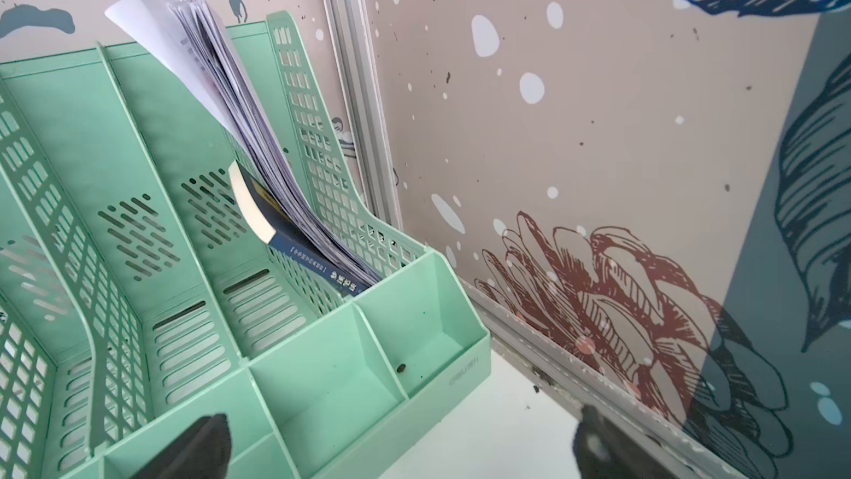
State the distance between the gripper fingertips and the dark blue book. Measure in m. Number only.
0.169
